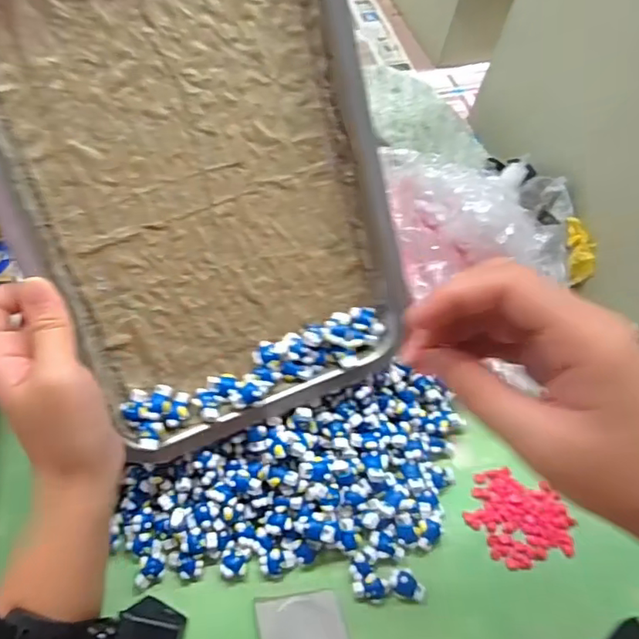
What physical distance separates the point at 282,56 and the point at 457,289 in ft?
0.558

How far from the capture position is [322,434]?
372mm

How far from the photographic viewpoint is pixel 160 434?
0.322 m

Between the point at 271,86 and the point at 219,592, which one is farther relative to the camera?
the point at 219,592

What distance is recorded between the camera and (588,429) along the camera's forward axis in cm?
21.8

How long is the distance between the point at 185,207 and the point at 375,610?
0.879 ft

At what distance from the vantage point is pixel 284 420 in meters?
0.360

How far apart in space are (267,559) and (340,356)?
0.442 feet

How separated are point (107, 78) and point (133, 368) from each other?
16.7cm

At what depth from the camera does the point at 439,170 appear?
459 millimetres

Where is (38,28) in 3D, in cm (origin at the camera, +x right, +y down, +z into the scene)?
(-14.0, -14.6, 24.5)

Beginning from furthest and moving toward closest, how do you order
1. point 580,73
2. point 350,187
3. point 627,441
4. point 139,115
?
point 580,73, point 350,187, point 139,115, point 627,441

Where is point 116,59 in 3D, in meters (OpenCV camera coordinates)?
(-0.106, -0.136, 0.264)

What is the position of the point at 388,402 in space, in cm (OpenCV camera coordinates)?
(4.5, 5.7, 39.1)

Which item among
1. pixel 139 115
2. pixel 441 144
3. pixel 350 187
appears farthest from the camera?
pixel 441 144

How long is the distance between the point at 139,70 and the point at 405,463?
0.297 m

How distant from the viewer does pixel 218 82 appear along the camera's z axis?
290 millimetres

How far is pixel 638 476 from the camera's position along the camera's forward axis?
0.707 feet

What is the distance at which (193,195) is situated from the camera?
30.3 centimetres

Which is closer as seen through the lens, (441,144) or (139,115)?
(139,115)

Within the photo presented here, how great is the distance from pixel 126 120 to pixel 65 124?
3.2 centimetres

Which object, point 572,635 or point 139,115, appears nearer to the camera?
point 139,115

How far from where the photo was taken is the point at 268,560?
34.3 centimetres
